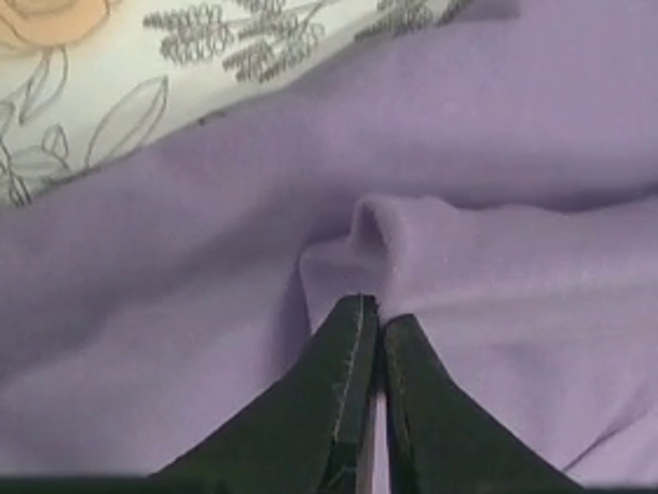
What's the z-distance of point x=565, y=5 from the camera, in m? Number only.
0.197
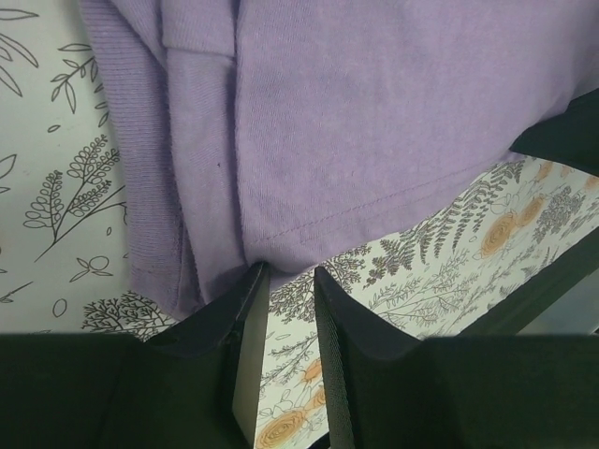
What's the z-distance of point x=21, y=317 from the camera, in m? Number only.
0.116
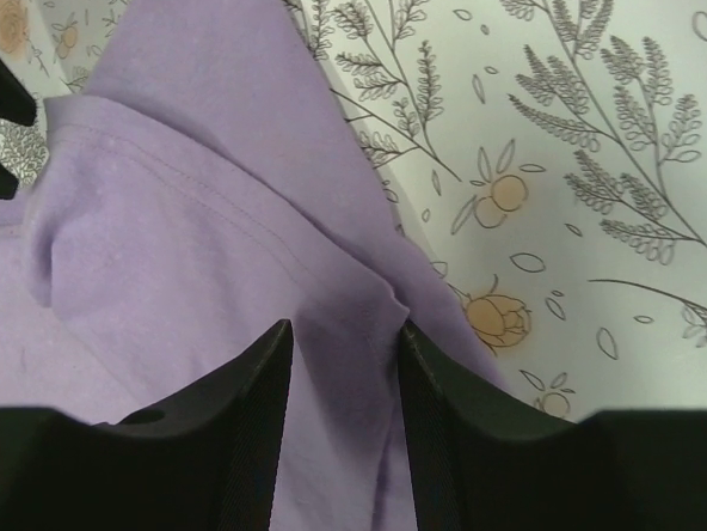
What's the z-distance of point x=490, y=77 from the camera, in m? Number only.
0.141
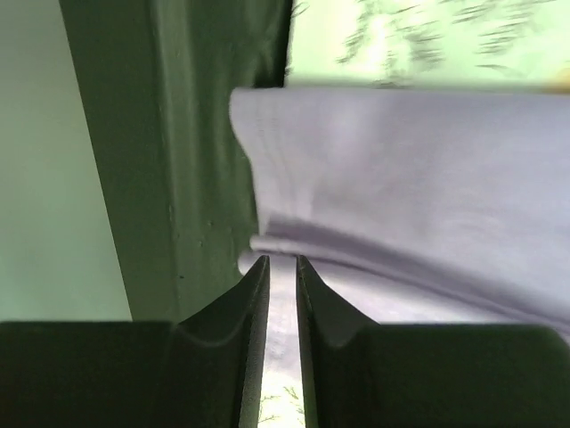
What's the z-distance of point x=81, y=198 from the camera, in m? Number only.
0.258
